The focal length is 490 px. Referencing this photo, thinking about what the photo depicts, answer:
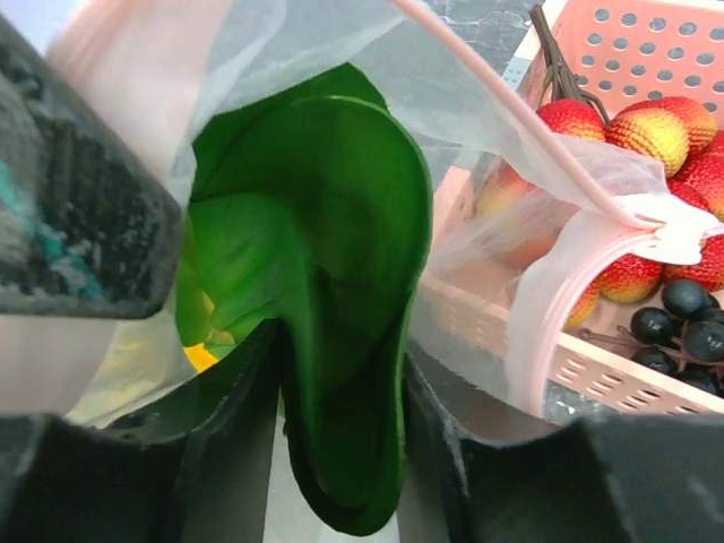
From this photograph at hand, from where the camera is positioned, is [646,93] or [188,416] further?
[646,93]

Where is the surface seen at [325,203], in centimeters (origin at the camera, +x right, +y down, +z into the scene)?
(-0.9, -1.7, 12.4)

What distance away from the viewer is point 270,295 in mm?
141

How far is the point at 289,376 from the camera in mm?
132

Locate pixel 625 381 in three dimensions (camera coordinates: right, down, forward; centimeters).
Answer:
(10.9, 4.6, 20.9)

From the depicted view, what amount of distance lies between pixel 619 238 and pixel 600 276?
15.7 cm

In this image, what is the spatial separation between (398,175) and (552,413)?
20.6cm

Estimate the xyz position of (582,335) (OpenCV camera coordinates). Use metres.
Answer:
(0.116, 0.034, 0.263)

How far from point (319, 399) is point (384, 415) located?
0.73 inches

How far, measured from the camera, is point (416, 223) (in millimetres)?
108

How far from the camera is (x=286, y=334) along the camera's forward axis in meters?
0.13

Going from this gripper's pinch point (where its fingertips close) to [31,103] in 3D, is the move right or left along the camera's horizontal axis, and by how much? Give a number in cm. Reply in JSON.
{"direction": "left", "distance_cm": 1.8}

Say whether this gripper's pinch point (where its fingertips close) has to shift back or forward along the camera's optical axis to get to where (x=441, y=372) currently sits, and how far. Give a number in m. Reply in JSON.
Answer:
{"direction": "back", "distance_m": 0.049}

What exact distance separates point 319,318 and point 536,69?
215 millimetres

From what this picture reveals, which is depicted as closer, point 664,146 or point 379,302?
point 379,302

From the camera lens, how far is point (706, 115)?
25.7 centimetres

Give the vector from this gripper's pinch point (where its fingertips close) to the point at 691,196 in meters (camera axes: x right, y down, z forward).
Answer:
(0.163, -0.052, 0.086)

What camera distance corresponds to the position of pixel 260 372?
10.5 centimetres

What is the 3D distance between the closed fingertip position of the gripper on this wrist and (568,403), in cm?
17.6

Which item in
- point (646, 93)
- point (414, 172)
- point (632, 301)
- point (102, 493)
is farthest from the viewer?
point (646, 93)

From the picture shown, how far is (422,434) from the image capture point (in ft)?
0.27

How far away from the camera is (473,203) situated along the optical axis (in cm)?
25.9

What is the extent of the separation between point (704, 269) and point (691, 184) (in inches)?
1.68

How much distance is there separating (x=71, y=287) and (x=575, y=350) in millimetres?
193

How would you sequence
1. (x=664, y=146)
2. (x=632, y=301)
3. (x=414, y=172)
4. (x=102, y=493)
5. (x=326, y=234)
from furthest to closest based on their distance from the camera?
(x=632, y=301) → (x=664, y=146) → (x=326, y=234) → (x=414, y=172) → (x=102, y=493)

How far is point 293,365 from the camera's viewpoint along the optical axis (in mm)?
131

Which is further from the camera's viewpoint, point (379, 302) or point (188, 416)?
point (379, 302)
